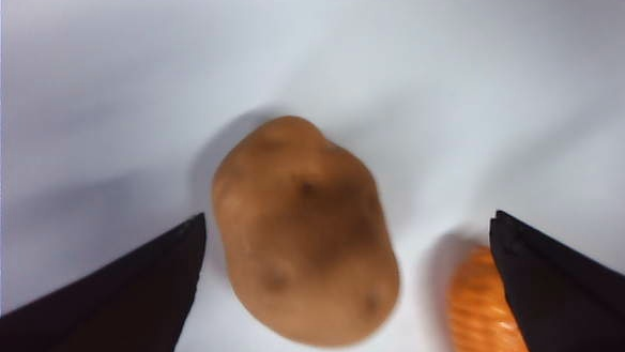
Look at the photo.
If you compare the corn at <487, 330> and the potato at <306, 232>, the one nearest the gripper jaws is the potato.
